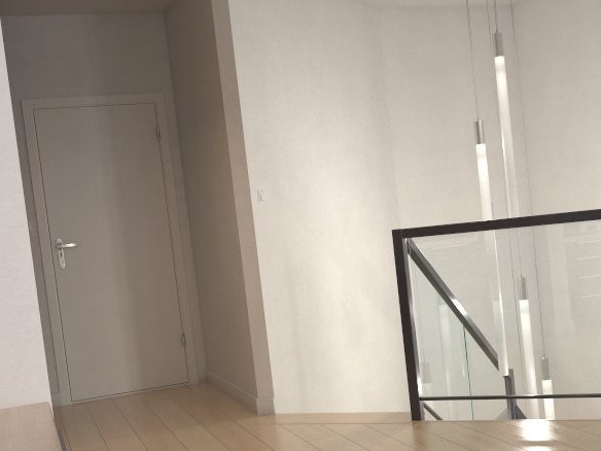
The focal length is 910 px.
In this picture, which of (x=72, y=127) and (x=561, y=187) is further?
(x=561, y=187)

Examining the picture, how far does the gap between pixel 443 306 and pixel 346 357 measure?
171 cm

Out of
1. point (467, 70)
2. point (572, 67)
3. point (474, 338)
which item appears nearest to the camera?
point (474, 338)

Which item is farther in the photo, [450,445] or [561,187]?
[561,187]

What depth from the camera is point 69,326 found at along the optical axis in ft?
21.4

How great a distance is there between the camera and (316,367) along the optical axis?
5.78m

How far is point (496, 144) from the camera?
756 centimetres

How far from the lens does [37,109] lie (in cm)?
651

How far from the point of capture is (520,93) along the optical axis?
25.1ft

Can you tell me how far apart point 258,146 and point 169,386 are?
2200mm

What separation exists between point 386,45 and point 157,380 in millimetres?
3135

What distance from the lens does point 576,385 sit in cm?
430

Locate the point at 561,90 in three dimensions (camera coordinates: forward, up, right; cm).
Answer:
(707, 106, 204)

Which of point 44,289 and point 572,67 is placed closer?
point 44,289

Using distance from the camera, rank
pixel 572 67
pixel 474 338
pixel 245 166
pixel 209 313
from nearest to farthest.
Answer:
1. pixel 474 338
2. pixel 245 166
3. pixel 209 313
4. pixel 572 67

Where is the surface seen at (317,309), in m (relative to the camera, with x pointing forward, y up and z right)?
(5.88, -0.54, 0.11)

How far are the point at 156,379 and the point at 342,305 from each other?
1.52 meters

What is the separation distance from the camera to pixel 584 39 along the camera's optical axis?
6737 millimetres

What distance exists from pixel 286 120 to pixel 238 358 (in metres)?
1.52

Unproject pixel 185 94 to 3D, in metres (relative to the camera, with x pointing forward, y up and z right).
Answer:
(6.35, 0.89, -0.77)

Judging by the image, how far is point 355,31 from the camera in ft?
22.5

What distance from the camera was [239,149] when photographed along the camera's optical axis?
5303 mm

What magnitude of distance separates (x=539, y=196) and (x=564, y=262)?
3.31 meters
